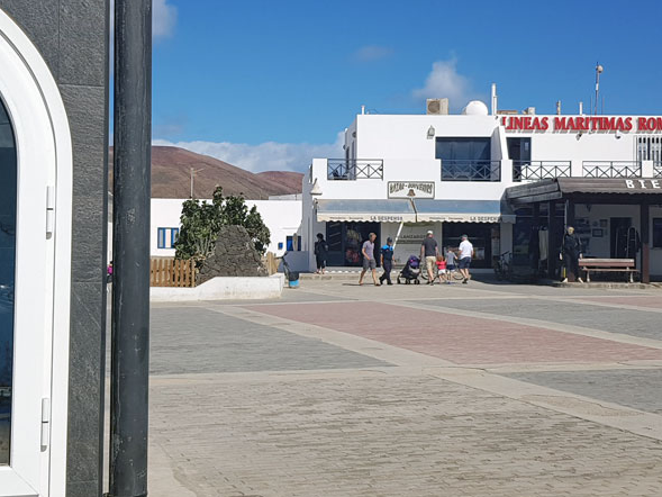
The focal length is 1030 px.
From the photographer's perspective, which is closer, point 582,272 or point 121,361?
point 121,361

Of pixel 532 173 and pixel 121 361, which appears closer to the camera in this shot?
pixel 121 361

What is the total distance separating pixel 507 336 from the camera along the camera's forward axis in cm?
1712

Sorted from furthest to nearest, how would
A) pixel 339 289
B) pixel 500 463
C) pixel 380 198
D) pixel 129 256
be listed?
pixel 380 198 → pixel 339 289 → pixel 500 463 → pixel 129 256

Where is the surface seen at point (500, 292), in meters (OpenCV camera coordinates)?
(5.20, 1.36, 31.84)

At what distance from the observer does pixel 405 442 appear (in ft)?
27.1

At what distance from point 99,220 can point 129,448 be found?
858mm

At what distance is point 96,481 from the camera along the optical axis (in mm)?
3912

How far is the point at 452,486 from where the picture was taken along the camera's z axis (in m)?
6.84

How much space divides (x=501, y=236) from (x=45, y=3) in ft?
141

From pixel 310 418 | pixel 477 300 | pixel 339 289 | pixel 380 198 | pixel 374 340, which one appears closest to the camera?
pixel 310 418

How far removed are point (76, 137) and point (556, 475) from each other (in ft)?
15.1

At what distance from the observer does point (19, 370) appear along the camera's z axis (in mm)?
3794

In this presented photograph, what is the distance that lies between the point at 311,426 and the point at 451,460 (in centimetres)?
170

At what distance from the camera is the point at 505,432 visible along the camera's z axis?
28.7 feet

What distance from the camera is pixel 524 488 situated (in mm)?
6770

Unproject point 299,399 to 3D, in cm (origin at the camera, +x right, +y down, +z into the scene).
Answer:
(-32, 153, 1040)

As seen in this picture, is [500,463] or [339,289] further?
[339,289]

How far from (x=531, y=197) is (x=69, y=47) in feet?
126

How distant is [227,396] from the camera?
10.6 meters

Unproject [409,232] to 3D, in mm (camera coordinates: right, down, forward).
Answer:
(3360, -701, 44265)

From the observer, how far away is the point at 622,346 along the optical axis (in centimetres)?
1577

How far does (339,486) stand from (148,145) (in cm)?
390
